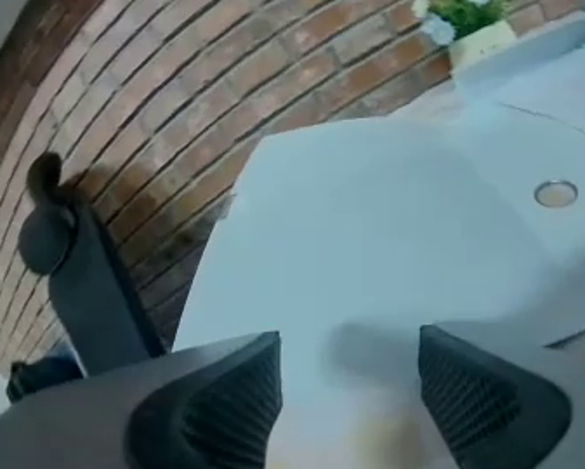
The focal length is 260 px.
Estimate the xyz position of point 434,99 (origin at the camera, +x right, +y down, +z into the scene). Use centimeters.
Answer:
(24.3, -23.6, 37.8)

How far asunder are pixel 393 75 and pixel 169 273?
0.681 metres

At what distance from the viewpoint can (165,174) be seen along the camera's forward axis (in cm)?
53.6

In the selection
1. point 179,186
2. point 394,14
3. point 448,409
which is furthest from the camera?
point 179,186

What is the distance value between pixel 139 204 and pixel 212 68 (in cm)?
33.3

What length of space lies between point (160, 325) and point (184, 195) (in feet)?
1.428

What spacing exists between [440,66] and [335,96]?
219 mm

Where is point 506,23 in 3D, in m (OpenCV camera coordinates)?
(0.341, -0.352, 0.263)

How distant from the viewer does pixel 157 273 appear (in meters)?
0.662

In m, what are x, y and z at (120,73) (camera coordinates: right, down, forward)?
(-0.355, -0.304, 0.439)

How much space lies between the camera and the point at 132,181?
546 mm

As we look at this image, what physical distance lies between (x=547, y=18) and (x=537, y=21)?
39 millimetres

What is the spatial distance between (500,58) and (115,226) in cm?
81.4

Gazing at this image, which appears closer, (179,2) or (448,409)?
(448,409)

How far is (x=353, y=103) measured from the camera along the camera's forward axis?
44.9 centimetres

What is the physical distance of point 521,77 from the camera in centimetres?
22.4

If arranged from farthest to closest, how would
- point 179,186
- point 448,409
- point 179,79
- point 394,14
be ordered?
point 179,186
point 179,79
point 394,14
point 448,409

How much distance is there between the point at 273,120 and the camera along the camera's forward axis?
1.557 feet

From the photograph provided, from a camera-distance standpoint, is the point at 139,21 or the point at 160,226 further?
the point at 160,226

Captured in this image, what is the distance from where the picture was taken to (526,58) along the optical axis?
20.9cm

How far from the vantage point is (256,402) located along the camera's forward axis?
0.258 ft

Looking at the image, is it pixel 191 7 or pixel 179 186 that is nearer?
pixel 191 7

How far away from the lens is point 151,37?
405 millimetres
